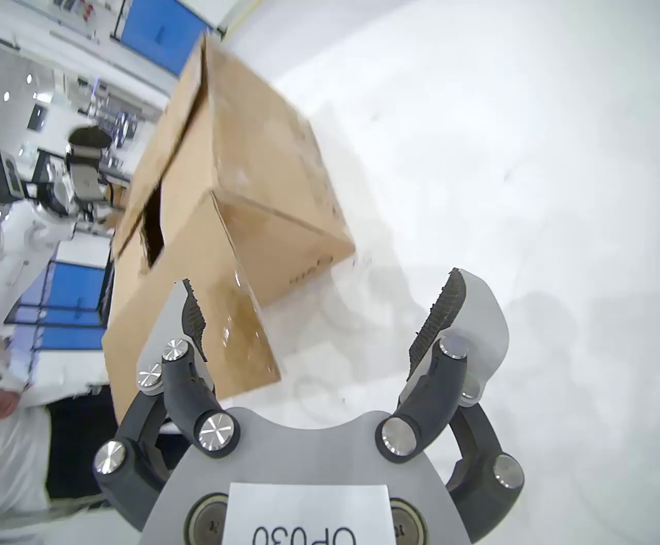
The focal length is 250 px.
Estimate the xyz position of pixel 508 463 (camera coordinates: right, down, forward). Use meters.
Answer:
(0.053, 0.052, 0.061)

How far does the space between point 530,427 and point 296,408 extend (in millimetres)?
224

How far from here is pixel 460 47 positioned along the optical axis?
0.220 metres

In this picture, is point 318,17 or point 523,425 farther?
point 318,17

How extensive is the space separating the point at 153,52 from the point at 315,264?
4.875 m

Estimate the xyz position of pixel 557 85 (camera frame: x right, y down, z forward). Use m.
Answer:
(0.188, -0.140, 0.163)

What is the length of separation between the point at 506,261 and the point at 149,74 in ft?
16.650

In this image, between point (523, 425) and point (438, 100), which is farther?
point (438, 100)

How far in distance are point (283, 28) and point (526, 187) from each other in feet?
8.383

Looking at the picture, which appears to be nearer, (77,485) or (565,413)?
(565,413)

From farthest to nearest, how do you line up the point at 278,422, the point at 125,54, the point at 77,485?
1. the point at 125,54
2. the point at 77,485
3. the point at 278,422

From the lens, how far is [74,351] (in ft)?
9.389

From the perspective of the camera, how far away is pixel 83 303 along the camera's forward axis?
2866 millimetres

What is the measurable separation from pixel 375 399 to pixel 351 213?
19.2cm

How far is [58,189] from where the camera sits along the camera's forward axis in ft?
1.234

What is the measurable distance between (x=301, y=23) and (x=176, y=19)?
2.356 m

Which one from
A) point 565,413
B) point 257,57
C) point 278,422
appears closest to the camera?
point 565,413

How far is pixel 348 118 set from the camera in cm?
31.1

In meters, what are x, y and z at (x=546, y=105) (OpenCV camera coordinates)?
(0.180, -0.125, 0.167)

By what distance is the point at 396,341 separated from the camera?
22.1 cm

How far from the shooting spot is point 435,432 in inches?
2.44

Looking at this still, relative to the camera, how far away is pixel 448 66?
0.227 meters

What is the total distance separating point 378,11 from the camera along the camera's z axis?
117.3cm
